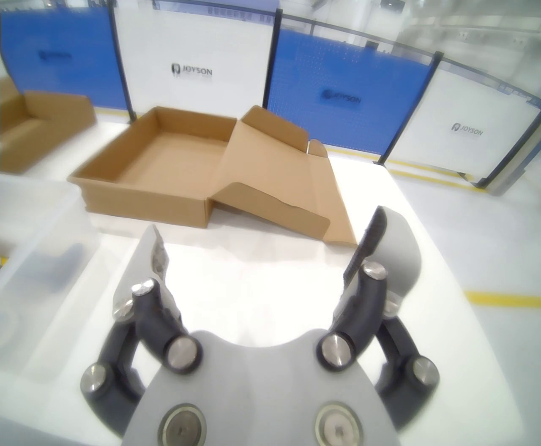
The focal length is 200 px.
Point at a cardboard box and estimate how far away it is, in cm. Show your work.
Position in the image: (173, 163)
Endpoints: (101, 151), (335, 179)
Size in the image = sqrt((335 - 101)^2 + (179 - 151)^2) = 236 px
Actual size ≈ 49.2 cm
Depth = focal length * actual size / size in the image = 200 * 49.2 / 236 = 41.7 cm
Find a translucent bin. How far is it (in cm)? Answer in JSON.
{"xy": [49, 239], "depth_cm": 20.3}
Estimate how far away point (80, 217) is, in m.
0.249
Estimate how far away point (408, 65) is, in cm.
180.0
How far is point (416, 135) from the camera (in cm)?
226.5
